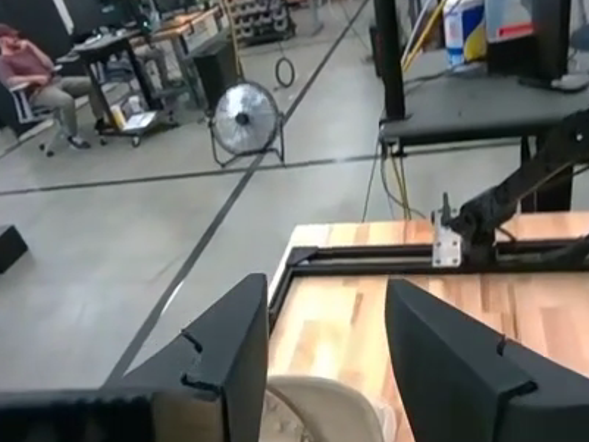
Measured from the camera, point (284, 312) is 80.9 cm away.
From the lens, point (260, 282) is about 10.2 cm away.
Between point (43, 12) and point (30, 375), the one closer to the camera is point (30, 375).
